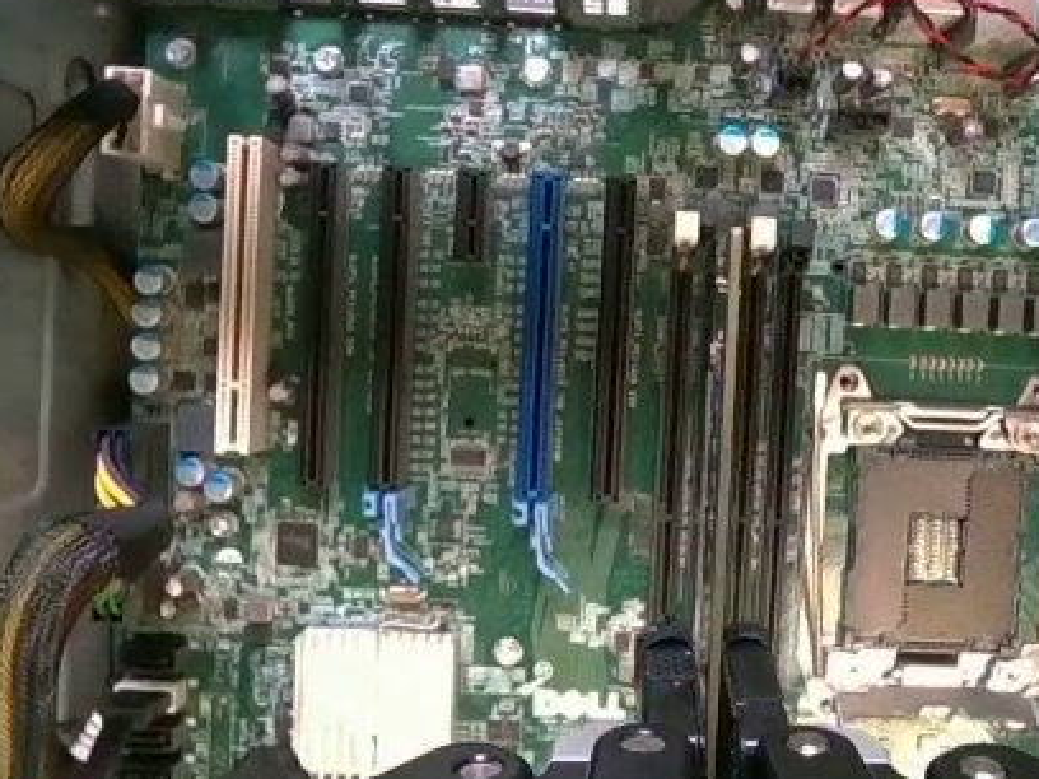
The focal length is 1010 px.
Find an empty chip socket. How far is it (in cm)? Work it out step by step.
Pixel: (928, 551)
Edges: (927, 651), (941, 458)
Apparent span = √((941 − 927)² + (651 − 458)²) = 194 px
Real span ≈ 5.6 cm
Depth = focal length × real span / apparent span = 1010 × 5.6 / 194 = 29.2 cm
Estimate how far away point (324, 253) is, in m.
0.273
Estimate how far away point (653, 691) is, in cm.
13.5
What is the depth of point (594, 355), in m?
0.285
